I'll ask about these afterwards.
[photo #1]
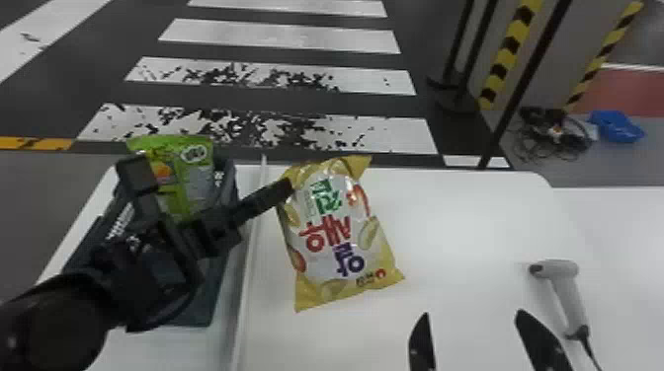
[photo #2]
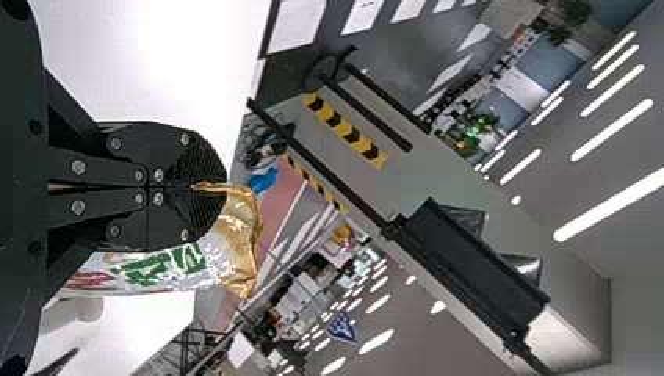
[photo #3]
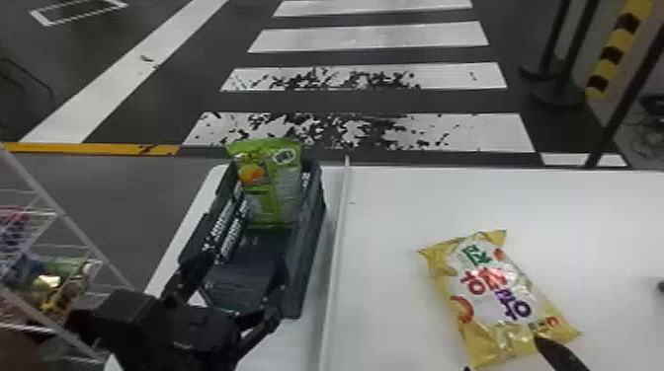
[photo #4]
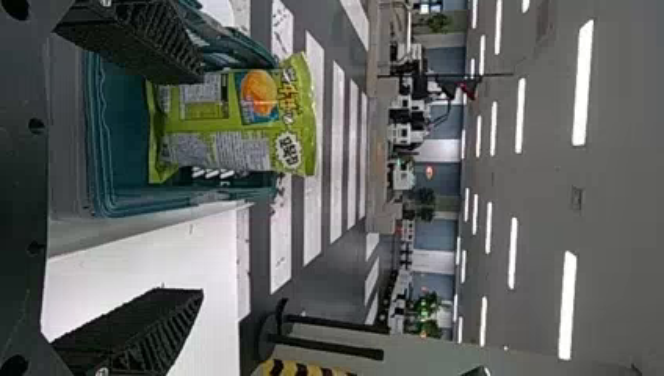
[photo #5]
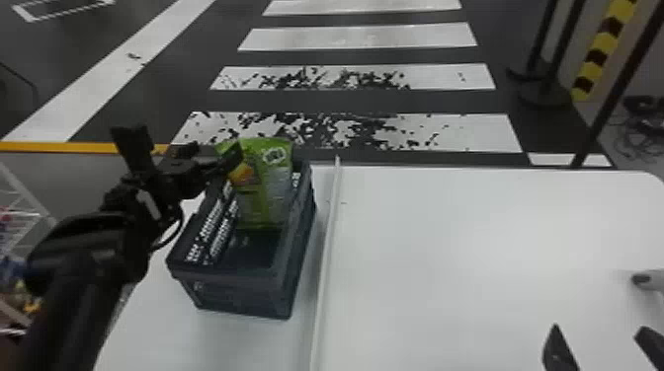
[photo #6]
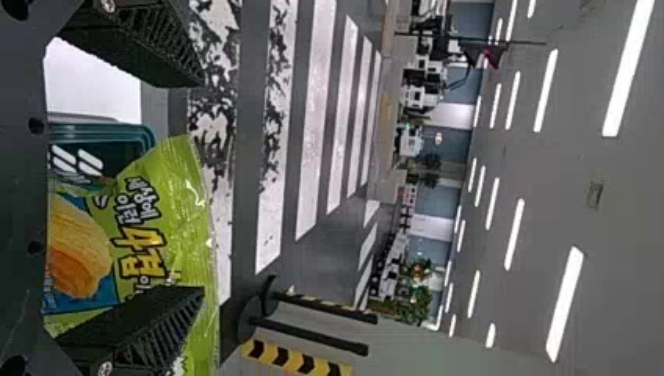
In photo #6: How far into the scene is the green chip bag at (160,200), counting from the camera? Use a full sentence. Judging by eye, the green chip bag at (160,200) is 0.18 metres from the camera.
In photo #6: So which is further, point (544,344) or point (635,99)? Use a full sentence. Depth comparison of point (544,344) and point (635,99): the farther is point (544,344).
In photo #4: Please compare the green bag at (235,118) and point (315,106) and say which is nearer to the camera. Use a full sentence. The nearer to the camera, of the green bag at (235,118) and point (315,106), is the green bag at (235,118).
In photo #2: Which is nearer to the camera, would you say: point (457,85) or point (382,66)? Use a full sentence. For point (457,85) versus point (382,66), closer to the camera is point (382,66).
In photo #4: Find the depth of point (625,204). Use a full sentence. From the lens, point (625,204) is about 2.72 metres away.
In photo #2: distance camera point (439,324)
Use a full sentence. The camera sees point (439,324) at a depth of 5.90 metres.
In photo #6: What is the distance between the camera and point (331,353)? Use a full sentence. From the lens, point (331,353) is about 2.44 metres away.
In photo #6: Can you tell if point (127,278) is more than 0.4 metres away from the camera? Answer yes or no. no
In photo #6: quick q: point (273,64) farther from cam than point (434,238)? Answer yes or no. no
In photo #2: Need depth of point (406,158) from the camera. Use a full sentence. Seen from the camera, point (406,158) lies at a depth of 2.63 metres.
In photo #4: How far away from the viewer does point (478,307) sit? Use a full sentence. Point (478,307) has a depth from the camera of 8.91 metres.
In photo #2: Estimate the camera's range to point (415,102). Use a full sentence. Looking through the camera, point (415,102) is about 6.56 metres away.
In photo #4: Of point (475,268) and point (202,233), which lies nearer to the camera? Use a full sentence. Comparing point (475,268) with point (202,233), the nearer to the camera is point (202,233).
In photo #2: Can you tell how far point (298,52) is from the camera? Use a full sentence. Seen from the camera, point (298,52) lies at a depth of 2.12 metres.
